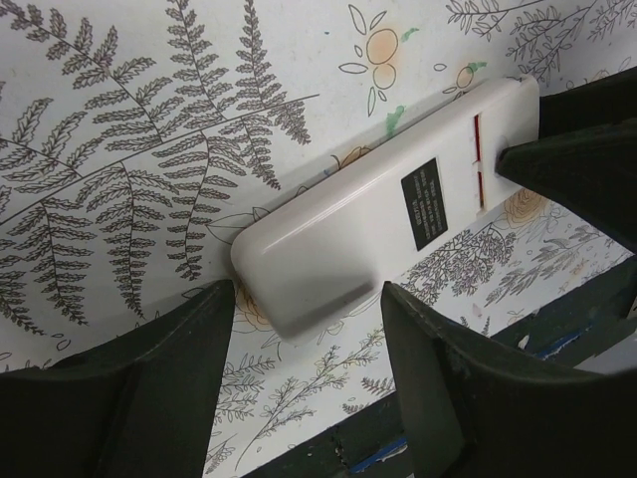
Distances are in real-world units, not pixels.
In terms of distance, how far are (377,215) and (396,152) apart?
2.3 cm

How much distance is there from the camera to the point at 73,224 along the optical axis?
0.116 m

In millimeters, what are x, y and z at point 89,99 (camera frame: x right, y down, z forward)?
(-59, -38, 103)

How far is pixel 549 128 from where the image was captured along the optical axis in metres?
0.168

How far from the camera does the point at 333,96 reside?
133mm

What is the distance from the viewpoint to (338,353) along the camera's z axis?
7.87 inches

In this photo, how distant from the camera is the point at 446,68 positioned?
14.8cm

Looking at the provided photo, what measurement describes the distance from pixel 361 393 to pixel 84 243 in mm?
171

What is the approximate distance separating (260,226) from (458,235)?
115mm

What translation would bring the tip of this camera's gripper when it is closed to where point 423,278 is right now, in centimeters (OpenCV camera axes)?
(6.0, 0.1, 5.3)

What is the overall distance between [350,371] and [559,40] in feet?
0.610

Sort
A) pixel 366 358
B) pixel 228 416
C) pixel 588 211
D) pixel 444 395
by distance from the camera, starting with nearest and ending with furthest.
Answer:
pixel 444 395, pixel 588 211, pixel 228 416, pixel 366 358

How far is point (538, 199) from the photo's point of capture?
0.710 ft

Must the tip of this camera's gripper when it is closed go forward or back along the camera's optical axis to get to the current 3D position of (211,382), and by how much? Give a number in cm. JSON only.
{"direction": "back", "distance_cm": 3.4}

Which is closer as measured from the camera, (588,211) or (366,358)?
(588,211)

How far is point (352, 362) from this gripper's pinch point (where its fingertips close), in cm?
8.0

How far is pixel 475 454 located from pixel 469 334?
3.1 cm

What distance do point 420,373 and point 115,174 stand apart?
3.97 inches

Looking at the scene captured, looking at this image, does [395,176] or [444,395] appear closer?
[444,395]

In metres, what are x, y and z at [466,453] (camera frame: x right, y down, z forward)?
(0.028, 0.038, 0.069)

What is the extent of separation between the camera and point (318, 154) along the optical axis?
0.464 feet

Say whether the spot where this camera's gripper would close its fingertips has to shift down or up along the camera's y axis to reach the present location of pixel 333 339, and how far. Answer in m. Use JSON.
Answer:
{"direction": "down", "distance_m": 0.030}

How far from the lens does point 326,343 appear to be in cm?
19.2

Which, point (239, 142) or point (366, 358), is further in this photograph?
point (366, 358)

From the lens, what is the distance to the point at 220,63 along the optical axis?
113 mm

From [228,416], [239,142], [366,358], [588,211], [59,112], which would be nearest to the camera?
[59,112]

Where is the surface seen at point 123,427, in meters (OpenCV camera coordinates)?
(-0.030, 0.030, 0.062)
